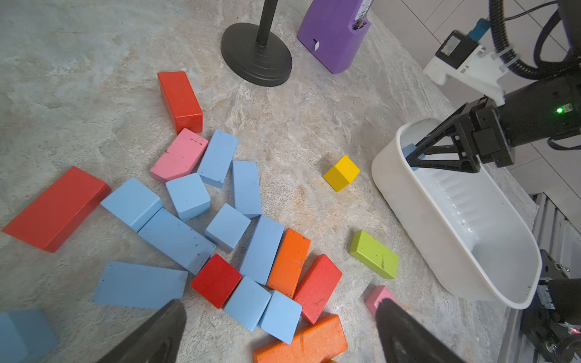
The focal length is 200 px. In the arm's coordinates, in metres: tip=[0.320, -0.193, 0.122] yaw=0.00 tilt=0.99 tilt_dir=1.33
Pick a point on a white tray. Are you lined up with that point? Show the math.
White tray: at (440, 251)
Where the gripper would land if it went straight down: (248, 303)
Offset right in the image ≈ 0.234 m
Offset up in the image ≈ 0.052 m
Image right, in the arm's axes = (cos(yaw), sin(yaw)) = (cos(0.00), sin(0.00)) = (1.000, 0.000)
Image up, in the arm's axes = (-sin(yaw), cos(yaw)) = (0.000, 1.000)
Move = offset right × image right + offset up × image up = 0.234 × (1.000, 0.000) + 0.052 × (0.000, 1.000) = (0.234, 0.052) m
Goal = tip + move = (0.320, -0.193) + (0.234, 0.052) = (0.554, -0.141) m
Length of the move = √(0.234² + 0.052²) = 0.240 m
Lined up (within 0.02 m)? 0.240 ≥ 0.02, so no
